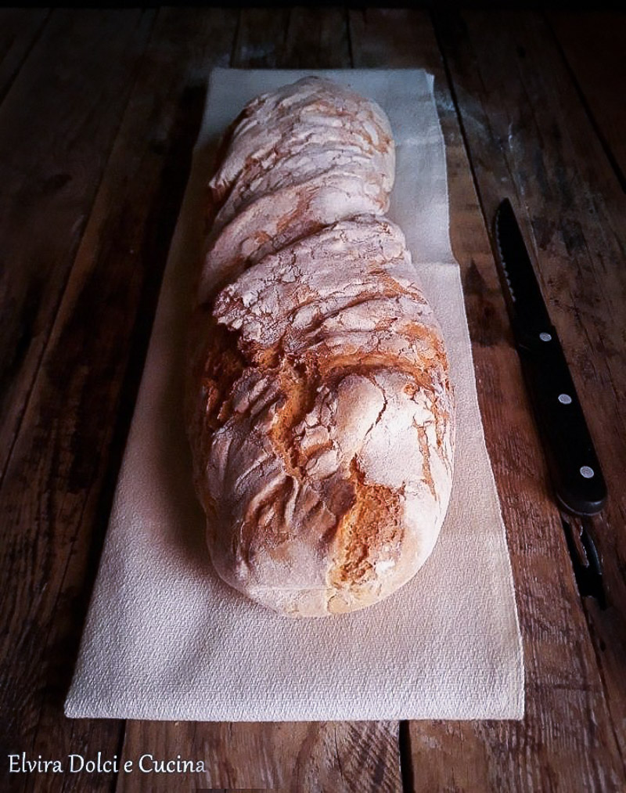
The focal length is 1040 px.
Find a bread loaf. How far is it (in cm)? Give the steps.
Location: (313, 363)
Edges: (301, 81), (329, 613)
Span in pixels = sqrt((329 - 301)^2 + (613 - 81)^2) = 533 px
True span: about 32.7 cm
Distance from the camera = focal length * true span / span in pixels = 1040 * 32.7 / 533 = 63.8 cm
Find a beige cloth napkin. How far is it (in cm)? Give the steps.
Location: (241, 639)
Edges: (274, 716), (360, 73)
Span in pixels = sqrt((360 - 274)^2 + (716 - 73)^2) = 649 px
True span: about 39.4 cm
Distance from the camera = focal length * true span / span in pixels = 1040 * 39.4 / 649 = 63.1 cm
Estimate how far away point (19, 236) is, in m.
0.902
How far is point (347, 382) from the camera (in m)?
0.607
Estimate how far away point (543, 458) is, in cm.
71.6
